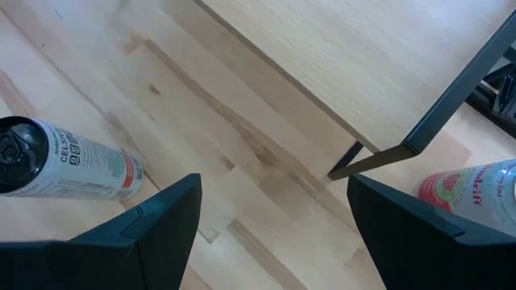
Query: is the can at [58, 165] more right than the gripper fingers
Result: No.
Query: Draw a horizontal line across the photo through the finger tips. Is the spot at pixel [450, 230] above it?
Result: No.
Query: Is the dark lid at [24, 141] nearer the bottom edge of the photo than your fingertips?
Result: No.
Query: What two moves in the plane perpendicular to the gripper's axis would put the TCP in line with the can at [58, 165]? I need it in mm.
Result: You'd move 153 millimeters to the left and 25 millimeters down.
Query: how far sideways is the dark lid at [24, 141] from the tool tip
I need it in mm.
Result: Probably 171 millimeters to the left.
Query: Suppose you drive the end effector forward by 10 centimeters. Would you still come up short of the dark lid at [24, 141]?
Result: No.
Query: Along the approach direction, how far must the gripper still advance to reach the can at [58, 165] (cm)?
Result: 7.4 centimeters ahead.
